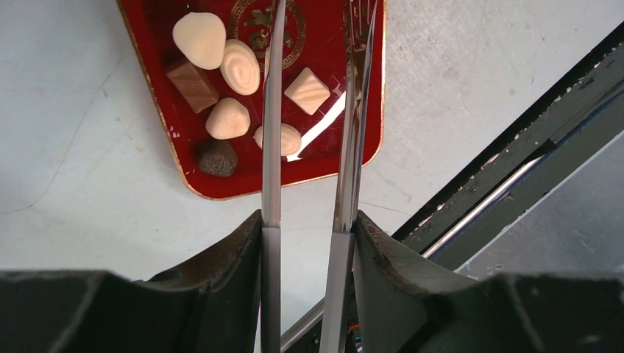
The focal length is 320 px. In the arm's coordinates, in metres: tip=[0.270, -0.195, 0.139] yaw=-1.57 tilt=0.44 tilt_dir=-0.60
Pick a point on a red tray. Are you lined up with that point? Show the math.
Red tray: at (242, 175)
Where the gripper would land: (309, 214)
Gap right in the picture ≈ -0.027 m
Gap up in the picture ≈ -0.045 m (as if seen from straight overhead; perspective puts the point's pixel above the landing spot)
Picture right, in the arm's axes = (cos(yaw), sin(yaw)) = (cos(-1.57), sin(-1.57)) = (0.001, -1.000)
Picture up, in the arm's axes = (-sin(yaw), cos(yaw)) = (1.000, 0.001)
Move = gap right × picture right + gap up × picture up = -0.027 × (0.001, -1.000) + (-0.045) × (1.000, 0.001) = (-0.045, 0.027) m
Goal = tip + move = (0.270, -0.195) + (-0.045, 0.027) = (0.225, -0.168) m
Length of the move = √((-0.045)² + 0.027²) = 0.052 m
Lined up (within 0.02 m)? 0.052 ≥ 0.02, so no
